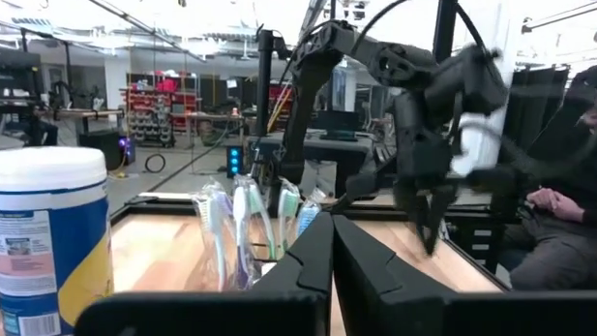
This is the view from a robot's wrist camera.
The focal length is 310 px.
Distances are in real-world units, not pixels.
Prompt: Pixel (192, 248) to pixel (450, 267), how far?
Response: 485 mm

Prompt: What's the depth to pixel (192, 248)?
Response: 599 mm

Prompt: What depth would a depth sensor at the camera report for pixel (57, 226)?
Response: 328 mm

Prompt: Estimate the distance that separates pixel (419, 112) and pixel (89, 267).
Response: 426 mm

Prompt: Say whether pixel (419, 112) is located less than 700 mm from the camera that shot this. Answer yes or no.
Response: yes

Prompt: Please tell me the depth of pixel (450, 267) as seen from the camera.
Response: 565 mm

Prompt: Of pixel (89, 267) and pixel (326, 235), which sits deeper in the scene?
Response: pixel (89, 267)

